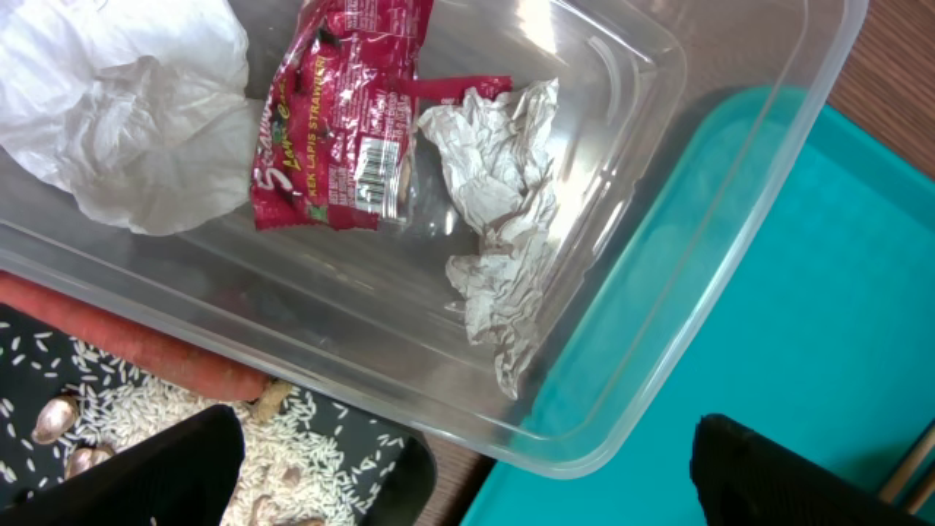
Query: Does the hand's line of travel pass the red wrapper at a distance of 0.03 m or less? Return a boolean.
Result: False
